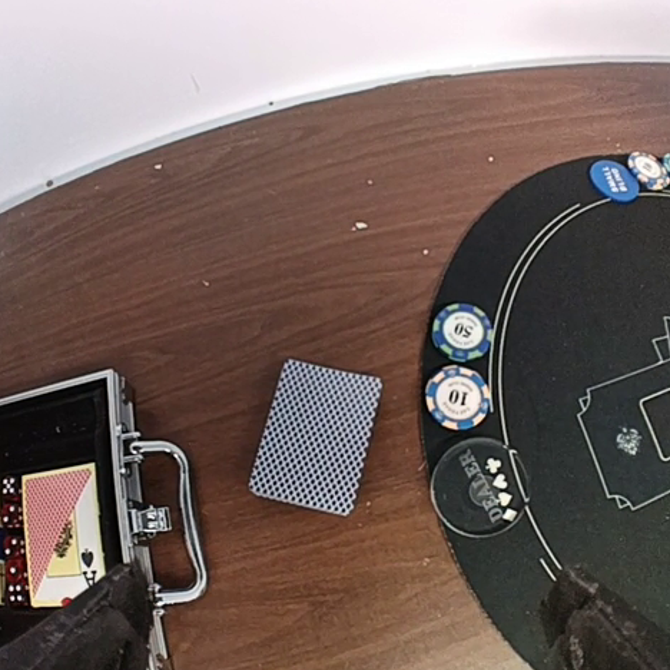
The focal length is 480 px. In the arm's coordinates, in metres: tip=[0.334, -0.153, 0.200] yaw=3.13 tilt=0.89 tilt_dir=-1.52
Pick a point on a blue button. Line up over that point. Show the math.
Blue button: pixel (610, 178)
Spot straight below the gripper: (371, 584)
Error right in the image ≈ 0.223 m
Error up in the image ≈ 0.308 m
Image right, in the arm's axes = (cos(yaw), sin(yaw)) = (cos(3.13), sin(3.13)) = (-1.000, 0.012)
Image up, in the arm's axes = (-sin(yaw), cos(yaw)) = (-0.012, -1.000)
Move = error right × image right + error up × image up = 0.223 × (-1.000, 0.012) + 0.308 × (-0.012, -1.000) = (-0.227, -0.305) m
New position = tip + move = (0.334, -0.153) + (-0.227, -0.305) = (0.107, -0.458) m
Length of the move = √((-0.227)² + (-0.305)²) = 0.380 m
Lined up to begin with (within 0.02 m)? 0.380 ≥ 0.02, so no
